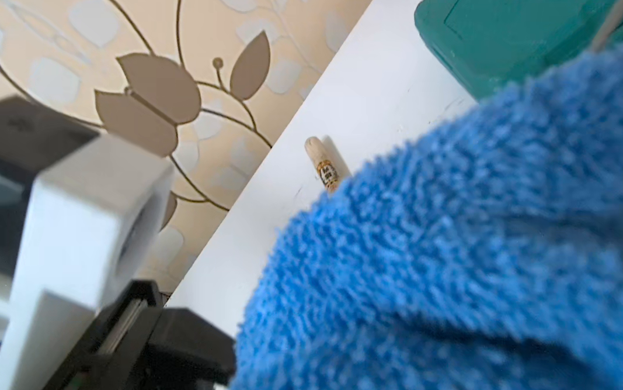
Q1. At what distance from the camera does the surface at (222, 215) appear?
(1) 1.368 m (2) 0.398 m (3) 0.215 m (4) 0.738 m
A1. 4

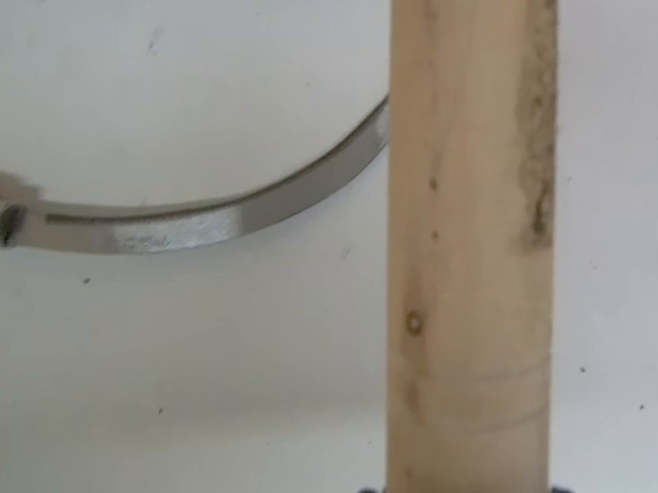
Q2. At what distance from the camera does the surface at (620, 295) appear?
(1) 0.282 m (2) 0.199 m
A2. 2

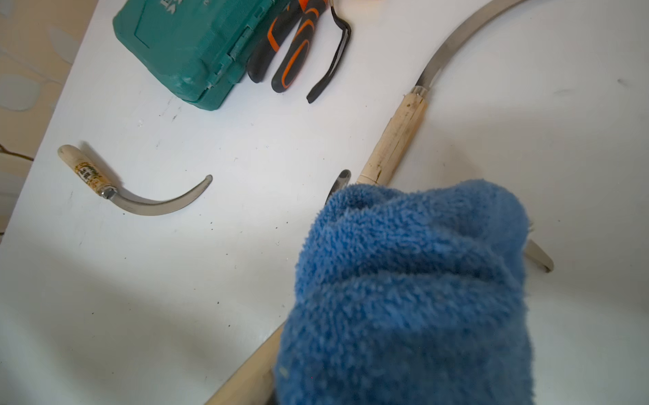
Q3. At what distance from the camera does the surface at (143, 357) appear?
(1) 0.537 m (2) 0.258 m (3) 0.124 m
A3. 2

